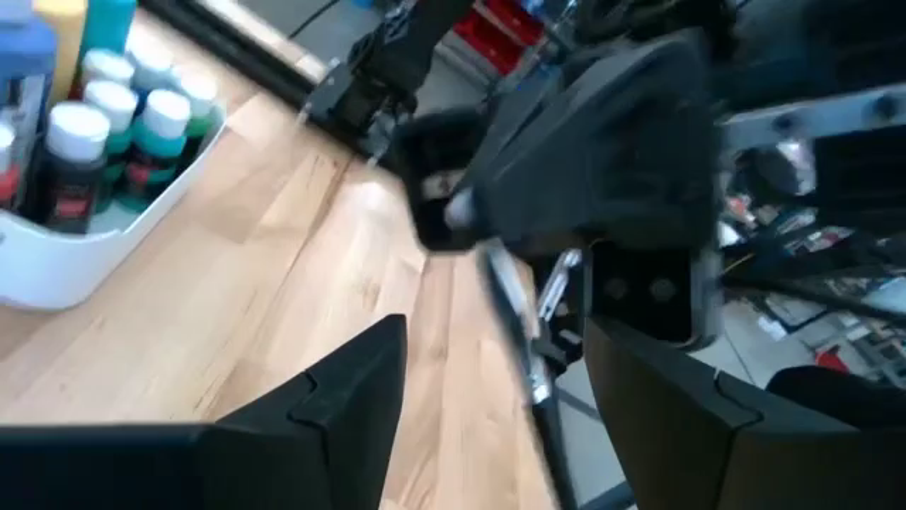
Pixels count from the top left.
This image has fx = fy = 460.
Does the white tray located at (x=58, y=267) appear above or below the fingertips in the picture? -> above
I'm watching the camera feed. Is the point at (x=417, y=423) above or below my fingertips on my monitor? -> below
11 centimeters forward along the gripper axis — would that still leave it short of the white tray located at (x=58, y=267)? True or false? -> true
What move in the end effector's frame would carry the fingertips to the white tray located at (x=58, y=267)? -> 23.8 centimeters to the left, 3.7 centimeters down, 14.4 centimeters forward
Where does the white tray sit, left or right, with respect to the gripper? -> left
